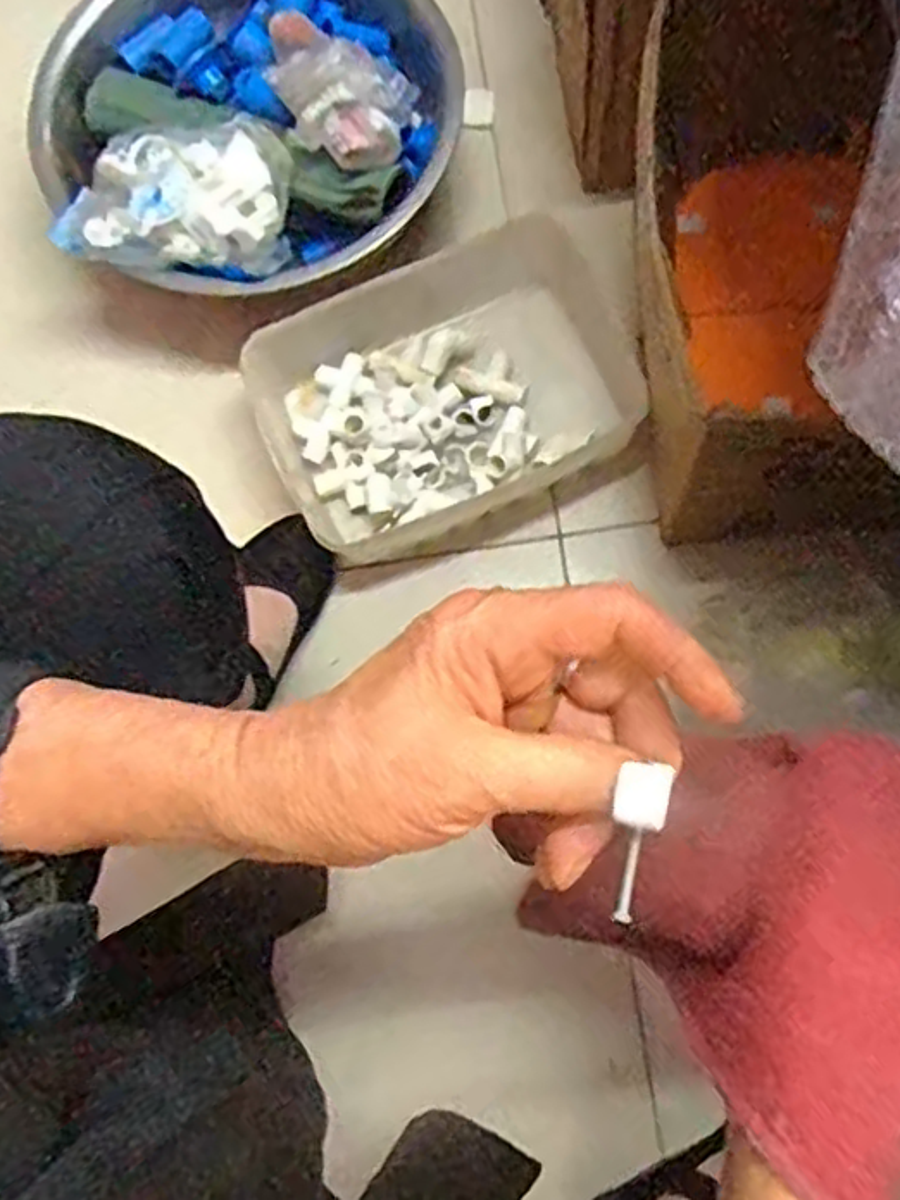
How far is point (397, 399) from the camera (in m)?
0.76
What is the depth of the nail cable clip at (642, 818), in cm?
26.7
